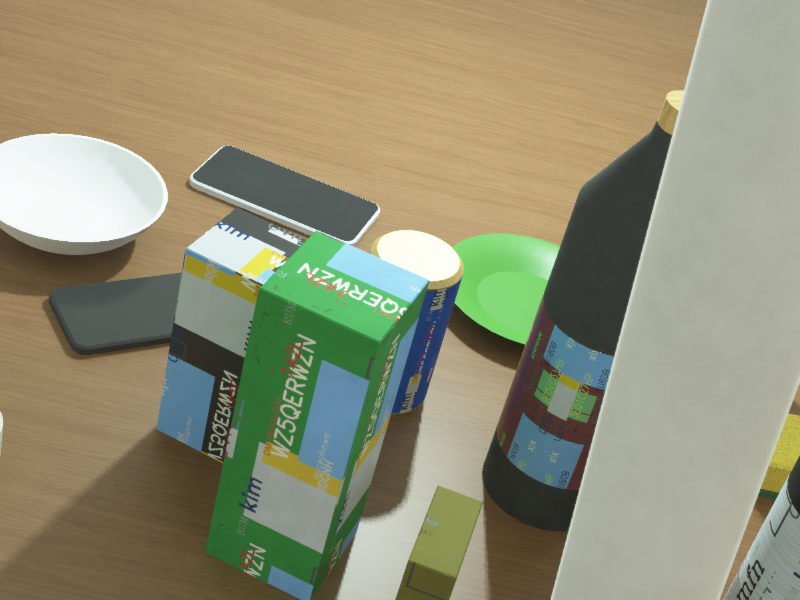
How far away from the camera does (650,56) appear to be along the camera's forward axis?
5.315 feet

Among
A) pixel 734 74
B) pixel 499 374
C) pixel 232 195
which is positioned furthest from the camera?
pixel 232 195

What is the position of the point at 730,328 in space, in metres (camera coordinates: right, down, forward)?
(0.106, 0.009, 0.458)

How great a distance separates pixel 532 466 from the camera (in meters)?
0.942

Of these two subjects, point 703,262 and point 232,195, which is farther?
point 232,195

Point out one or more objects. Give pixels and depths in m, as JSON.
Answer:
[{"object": "box", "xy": [312, 411], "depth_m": 0.791}]

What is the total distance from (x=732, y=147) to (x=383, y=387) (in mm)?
409

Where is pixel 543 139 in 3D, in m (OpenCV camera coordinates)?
(0.142, -0.158, 1.407)

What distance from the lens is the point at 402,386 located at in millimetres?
1007

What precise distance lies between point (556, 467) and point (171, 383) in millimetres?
258

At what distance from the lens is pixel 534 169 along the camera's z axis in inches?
53.39

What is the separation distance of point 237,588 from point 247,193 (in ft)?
1.397

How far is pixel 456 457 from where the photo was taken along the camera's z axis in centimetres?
100.7

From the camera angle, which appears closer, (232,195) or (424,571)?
(424,571)

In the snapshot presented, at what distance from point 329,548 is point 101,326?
0.270 m

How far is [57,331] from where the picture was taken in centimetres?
102.0

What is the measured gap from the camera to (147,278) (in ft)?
3.536

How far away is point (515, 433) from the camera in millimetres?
945
